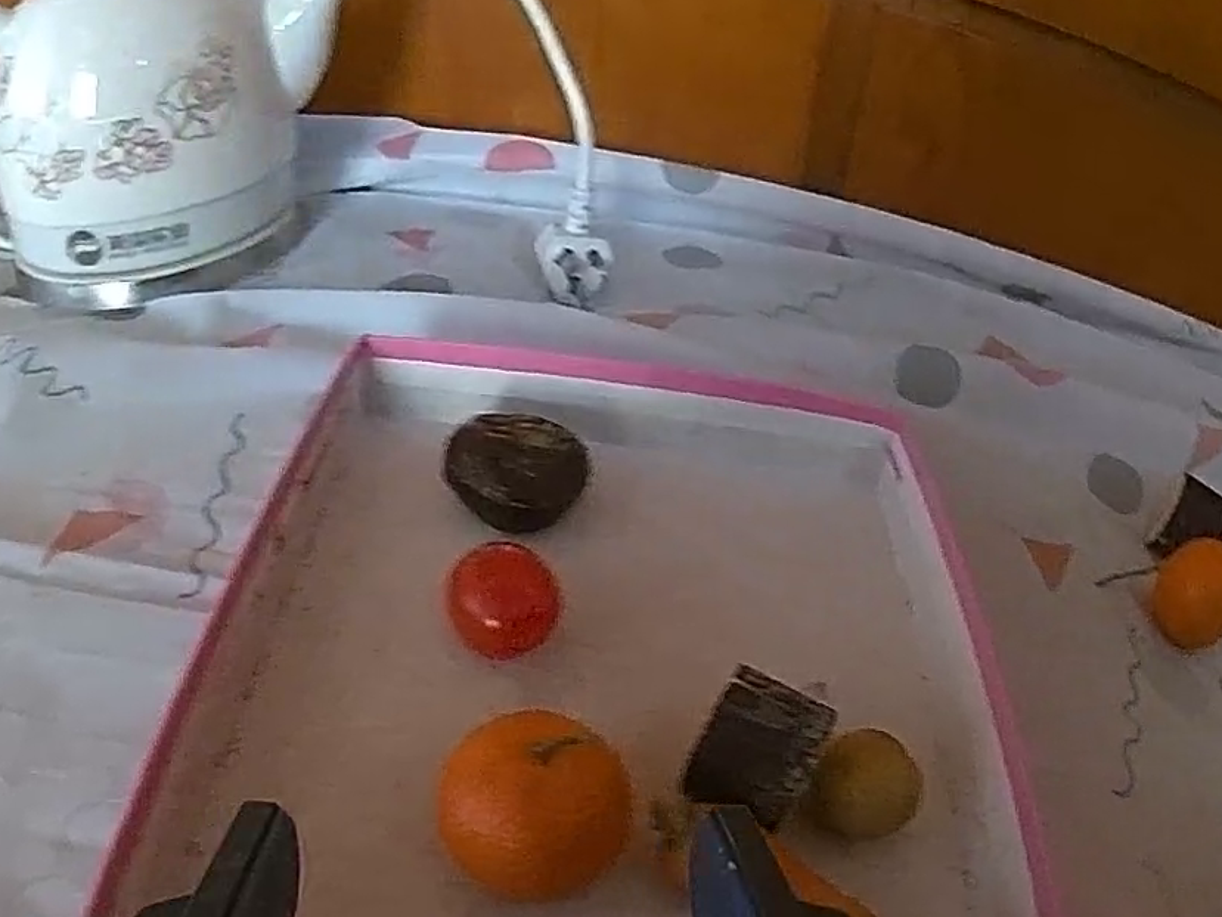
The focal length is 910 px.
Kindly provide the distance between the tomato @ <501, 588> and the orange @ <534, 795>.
roughly 6.7 centimeters
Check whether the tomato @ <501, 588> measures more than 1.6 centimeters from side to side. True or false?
true
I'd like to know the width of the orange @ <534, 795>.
roughly 3.8 centimeters
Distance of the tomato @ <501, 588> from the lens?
roughly 22.0 centimeters
